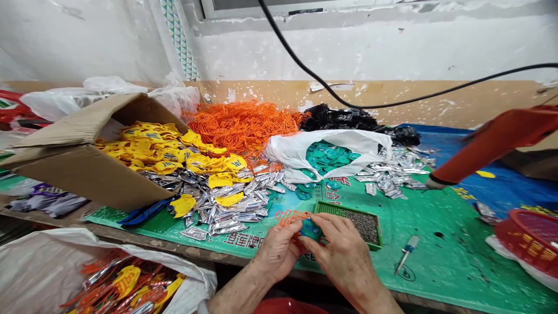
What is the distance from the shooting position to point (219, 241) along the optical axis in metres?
0.304

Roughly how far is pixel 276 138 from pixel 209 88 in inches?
25.63

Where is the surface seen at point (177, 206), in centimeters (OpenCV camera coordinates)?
(-24.8, 16.3, 36.1)

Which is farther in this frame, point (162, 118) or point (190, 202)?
point (162, 118)

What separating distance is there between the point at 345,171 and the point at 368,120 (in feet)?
1.391

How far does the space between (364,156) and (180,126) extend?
683 millimetres

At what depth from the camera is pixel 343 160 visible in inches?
20.69

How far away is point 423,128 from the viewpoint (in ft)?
2.597

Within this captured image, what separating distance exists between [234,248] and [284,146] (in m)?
0.399

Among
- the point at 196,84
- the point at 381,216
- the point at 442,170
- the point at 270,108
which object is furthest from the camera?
the point at 196,84

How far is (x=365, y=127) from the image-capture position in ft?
2.051

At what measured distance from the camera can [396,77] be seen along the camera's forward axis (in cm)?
63.1

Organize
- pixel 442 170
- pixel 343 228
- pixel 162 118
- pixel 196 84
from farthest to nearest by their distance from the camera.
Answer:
pixel 196 84, pixel 162 118, pixel 442 170, pixel 343 228

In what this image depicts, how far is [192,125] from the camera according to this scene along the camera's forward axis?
62.4cm

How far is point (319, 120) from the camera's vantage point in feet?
2.382

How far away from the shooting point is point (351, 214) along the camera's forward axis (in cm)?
34.3

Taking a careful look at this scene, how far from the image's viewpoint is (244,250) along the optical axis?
287mm

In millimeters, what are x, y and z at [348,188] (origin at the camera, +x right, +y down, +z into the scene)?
(239, 124, 436)

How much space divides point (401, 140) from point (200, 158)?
0.896 metres

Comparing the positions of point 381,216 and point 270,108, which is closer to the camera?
point 381,216

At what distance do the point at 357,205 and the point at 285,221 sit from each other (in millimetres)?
235

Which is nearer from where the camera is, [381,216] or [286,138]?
[381,216]

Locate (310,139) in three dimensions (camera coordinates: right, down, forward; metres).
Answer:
(0.133, -0.093, 0.487)
